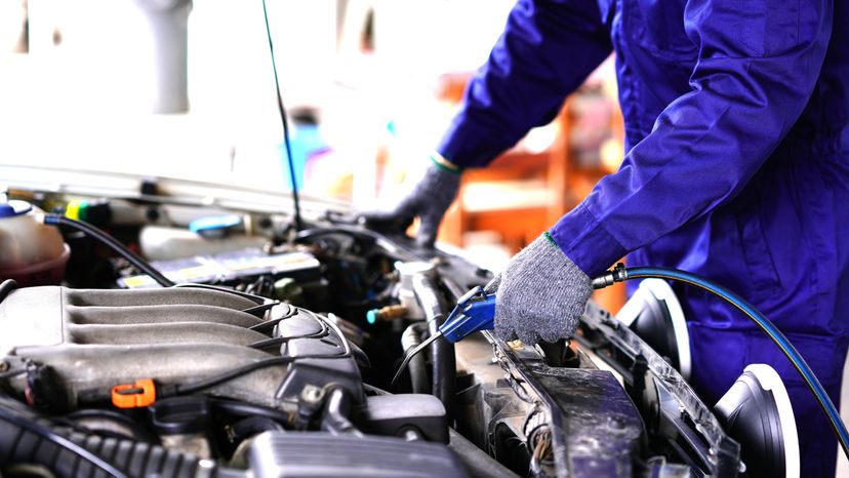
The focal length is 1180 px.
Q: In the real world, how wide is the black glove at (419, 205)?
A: around 9 cm
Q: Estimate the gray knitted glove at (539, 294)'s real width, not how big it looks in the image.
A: around 10 cm
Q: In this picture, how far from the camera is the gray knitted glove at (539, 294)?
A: around 132 cm
